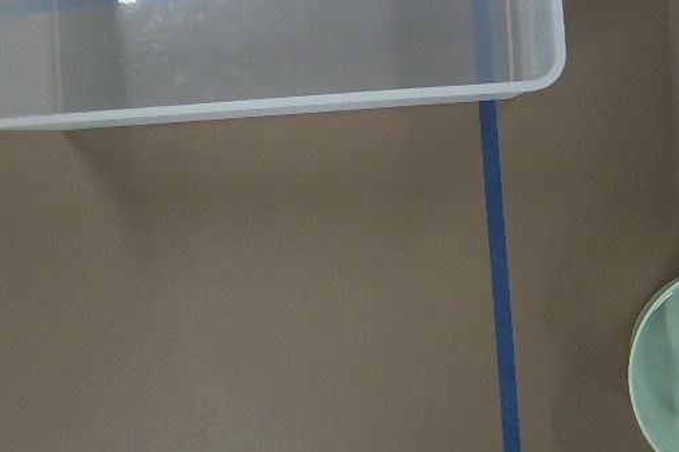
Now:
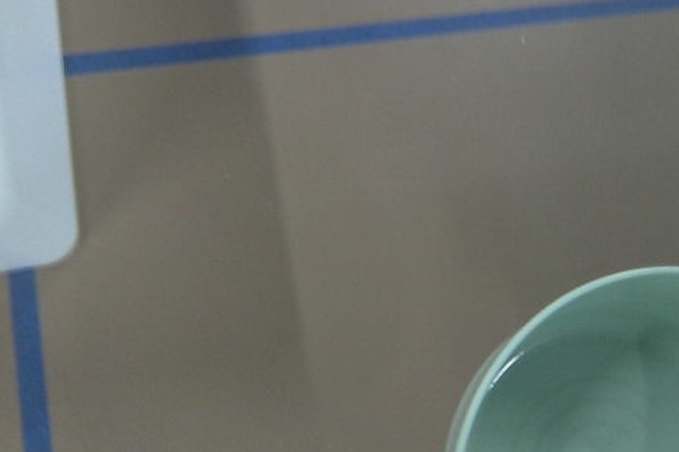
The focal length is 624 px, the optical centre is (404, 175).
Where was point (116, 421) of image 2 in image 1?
[546, 208]
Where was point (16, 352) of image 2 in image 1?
[485, 154]
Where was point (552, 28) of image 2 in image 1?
out of view
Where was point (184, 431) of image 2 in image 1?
[590, 221]
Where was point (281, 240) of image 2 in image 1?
[671, 97]
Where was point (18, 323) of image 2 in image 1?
[486, 136]
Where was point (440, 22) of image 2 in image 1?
out of view
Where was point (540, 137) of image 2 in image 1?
out of view
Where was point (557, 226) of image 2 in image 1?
out of view
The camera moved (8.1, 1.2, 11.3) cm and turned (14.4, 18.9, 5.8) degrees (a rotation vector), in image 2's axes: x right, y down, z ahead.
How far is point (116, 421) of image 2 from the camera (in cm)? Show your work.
In image 1: (546, 208)
Lens distortion: small
With the camera's turn undone = (546, 208) rotated by (-14.4, -18.9, -5.8) degrees = (349, 365)
Disparity in x = 349 - 116 = 233 px
Pixels from centre = 349 - 404 = -55 px
Depth = (focal length * move right - pixels from centre * move ahead) / disparity = (624 * 8.1 - (-55) * 11.3) / 233 = (5054.4 - (-621.5)) / 233 = 5675.9 / 233 = 24.4 cm
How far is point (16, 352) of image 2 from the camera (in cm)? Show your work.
In image 1: (485, 154)
Lens distortion: small
With the camera's turn undone = (485, 154) rotated by (-14.4, -18.9, -5.8) degrees = (281, 317)
Disparity in x = 281 - 16 = 265 px
Pixels from centre = 281 - 404 = -123 px
Depth = (focal length * move right - pixels from centre * move ahead) / disparity = (624 * 8.1 - (-123) * 11.3) / 265 = (5054.4 - (-1389.9)) / 265 = 6444.3 / 265 = 24.3 cm
